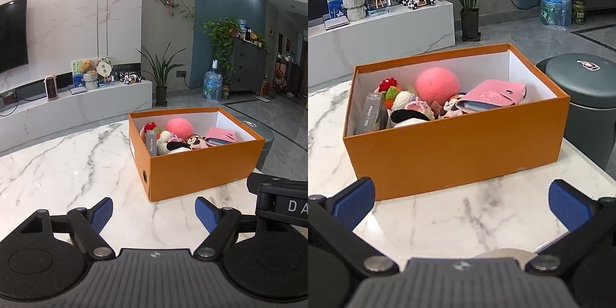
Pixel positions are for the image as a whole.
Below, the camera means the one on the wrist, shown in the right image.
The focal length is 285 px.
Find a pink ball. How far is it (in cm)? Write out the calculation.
Pixel: (438, 82)
Edges: (424, 70), (448, 99)
Size in pixels = sqrt((448 - 424)^2 + (99 - 70)^2) = 38 px
True size ≈ 6.8 cm
Depth = focal length * true size / size in pixels = 285 * 6.8 / 38 = 51.0 cm
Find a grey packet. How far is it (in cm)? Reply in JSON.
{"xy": [371, 112], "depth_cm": 39.1}
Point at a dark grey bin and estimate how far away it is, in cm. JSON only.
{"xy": [593, 101], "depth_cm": 62.2}
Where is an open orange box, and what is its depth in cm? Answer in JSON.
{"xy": [461, 148], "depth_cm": 35.7}
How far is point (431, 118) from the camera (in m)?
0.459
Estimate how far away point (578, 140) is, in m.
0.698
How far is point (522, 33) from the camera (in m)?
2.114
